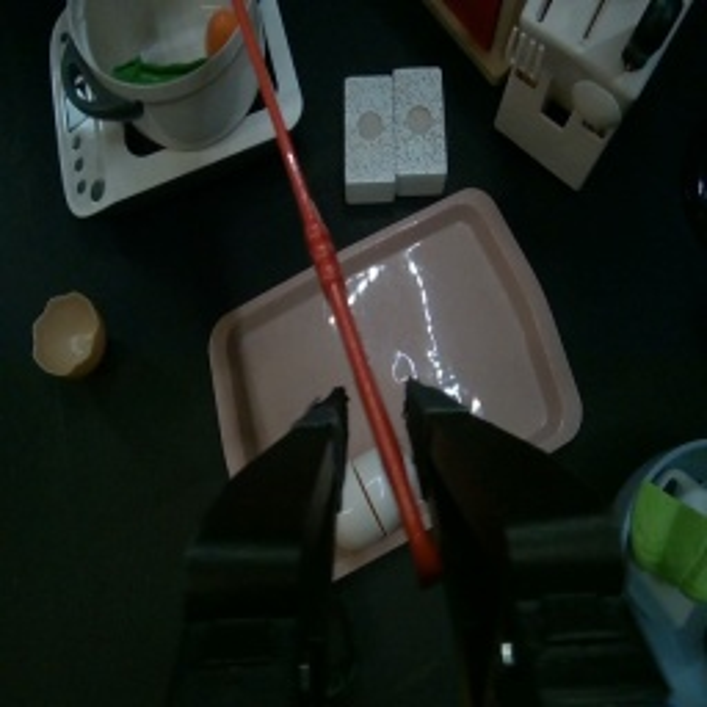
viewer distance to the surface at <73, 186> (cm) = 34
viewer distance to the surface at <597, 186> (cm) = 35
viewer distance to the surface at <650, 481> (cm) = 23
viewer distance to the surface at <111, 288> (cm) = 35
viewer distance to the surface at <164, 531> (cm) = 30
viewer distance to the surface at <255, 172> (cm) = 37
